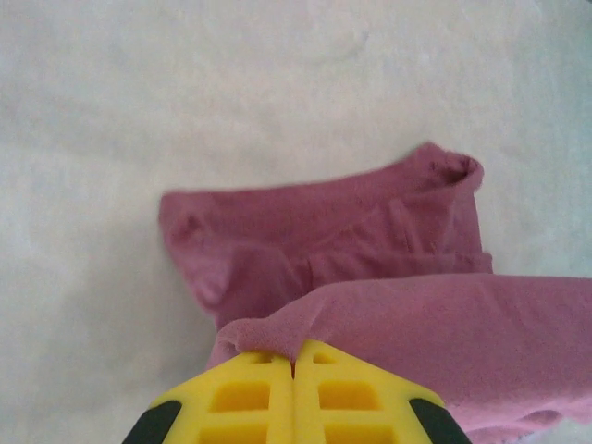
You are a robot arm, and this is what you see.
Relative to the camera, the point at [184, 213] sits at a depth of 19.2 centimeters.
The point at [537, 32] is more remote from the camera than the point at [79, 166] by 17.2 centimeters.
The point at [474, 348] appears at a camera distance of 13.2 centimeters.
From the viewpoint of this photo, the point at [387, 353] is 11.8 centimeters away.
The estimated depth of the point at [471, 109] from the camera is 30.1 centimeters.
